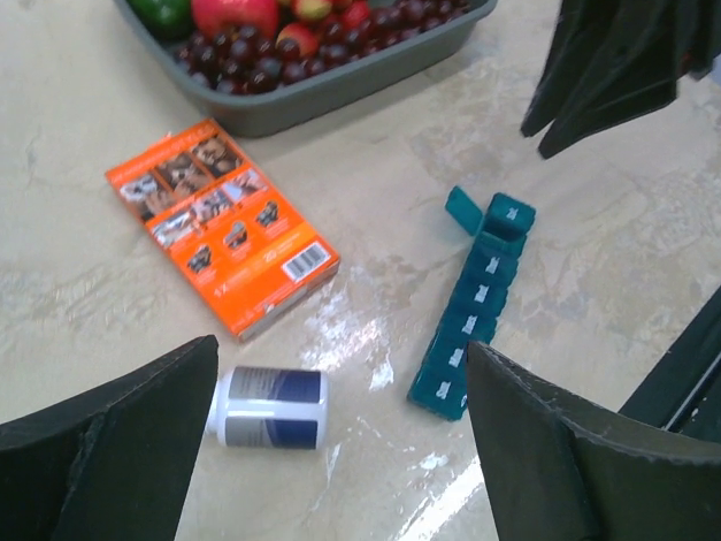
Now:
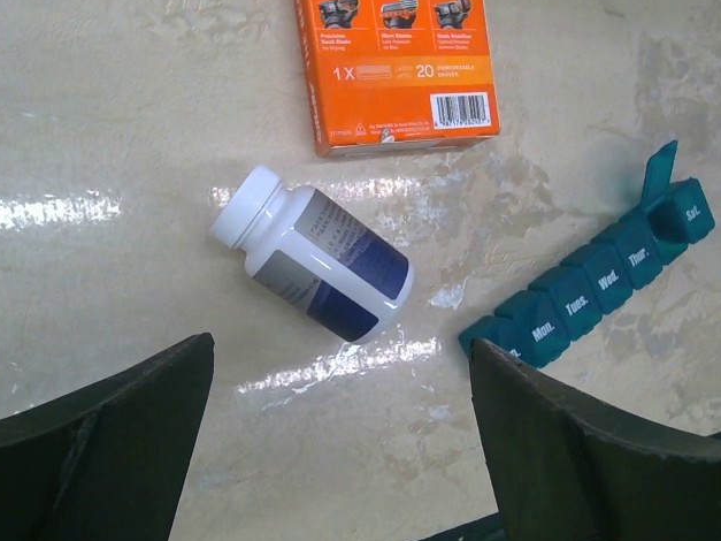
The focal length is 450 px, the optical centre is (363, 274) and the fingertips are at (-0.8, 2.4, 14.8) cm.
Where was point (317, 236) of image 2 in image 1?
[246, 394]
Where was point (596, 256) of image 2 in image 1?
[461, 284]
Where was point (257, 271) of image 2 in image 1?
[224, 439]
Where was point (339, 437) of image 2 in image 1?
[364, 528]
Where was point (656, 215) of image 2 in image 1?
[491, 229]
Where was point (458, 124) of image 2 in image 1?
[309, 271]
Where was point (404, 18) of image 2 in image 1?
[240, 237]
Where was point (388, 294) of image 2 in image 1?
[312, 401]
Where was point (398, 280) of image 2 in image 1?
[315, 387]
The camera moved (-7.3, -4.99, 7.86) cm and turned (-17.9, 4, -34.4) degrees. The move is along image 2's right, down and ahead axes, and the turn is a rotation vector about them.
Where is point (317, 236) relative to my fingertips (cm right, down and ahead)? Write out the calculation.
In image 1: (246, 394)
Lens distortion: small
Corrected for the turn = (246, 394) rotated by (17.9, -4, 34.4) degrees = (207, 163)
Parallax in x = 207 - 317 = -110 px
Pixels from centre = 207 - 363 = -156 px
Depth = (focal length × move right - pixels from centre × move ahead) / parallax = (450 × (-7.3) - (-156) × 7.86) / (-110) = (-3285 - (-1226.16)) / (-110) = -2058.84 / (-110) = 18.7 cm
Right of the camera = (x - centre x) × depth / focal length = (317 - 363) × 18.7 / 450 = -1.9 cm
Down from the camera = (y - centre y) × depth / focal length = (236 - 274) × 18.7 / 450 = -1.6 cm
From the fingertips = (right, down, depth) - fingertips = (-1.9, -1.6, 18.7) - (-0.8, 2.4, 14.8) = (-1.1, -4.0, 3.9) cm
Is that point where the fingertips would close? no
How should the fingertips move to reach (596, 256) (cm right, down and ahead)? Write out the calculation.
In image 1: (461, 284)
Lens distortion: small
Corrected for the turn = (461, 284) rotated by (17.9, -4, 34.4) degrees = (451, 195)
Parallax in x = 451 - 596 = -145 px
Pixels from centre = 451 - 363 = 88 px
Depth = (focal length × move right - pixels from centre × move ahead) / parallax = (450 × (-7.3) - 88 × 7.86) / (-145) = (-3285 - 691.68) / (-145) = -3976.68 / (-145) = 27.4 cm
Right of the camera = (x - centre x) × depth / focal length = (596 - 363) × 27.4 / 450 = 14.2 cm
Down from the camera = (y - centre y) × depth / focal length = (256 - 274) × 27.4 / 450 = -1.1 cm
From the fingertips = (right, down, depth) - fingertips = (14.2, -1.1, 27.4) - (-0.8, 2.4, 14.8) = (15.0, -3.5, 12.6) cm
Is that point where the fingertips would close? no
